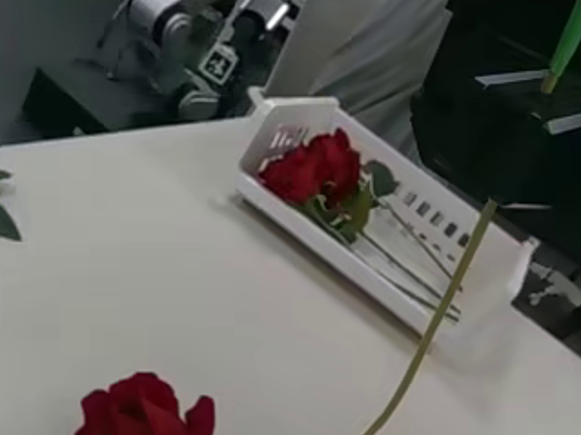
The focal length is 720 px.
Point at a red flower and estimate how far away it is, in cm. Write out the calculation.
Pixel: (336, 170)
Edge pixels: (280, 197), (356, 153)
Span in pixels = √((356 - 280)² + (197 - 153)²) = 88 px
Actual span ≈ 10.9 cm
Depth = focal length × actual span / span in pixels = 720 × 10.9 / 88 = 89.2 cm
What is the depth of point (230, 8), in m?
2.276
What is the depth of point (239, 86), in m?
2.158
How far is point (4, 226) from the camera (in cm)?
56.0
